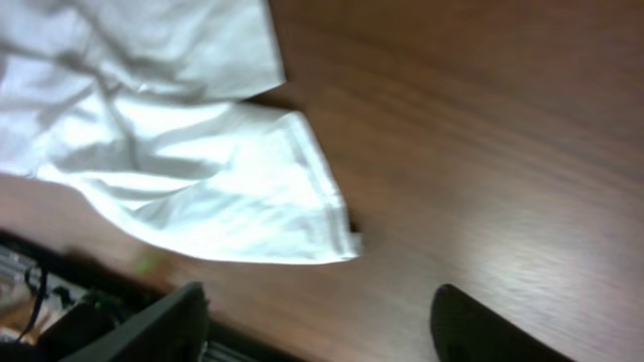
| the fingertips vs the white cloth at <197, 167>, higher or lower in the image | lower |
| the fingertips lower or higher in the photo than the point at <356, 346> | higher |
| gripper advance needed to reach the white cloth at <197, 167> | 0.219 m |
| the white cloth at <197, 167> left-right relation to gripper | left |
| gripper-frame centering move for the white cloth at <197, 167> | left by 0.119 m, down by 0.049 m |
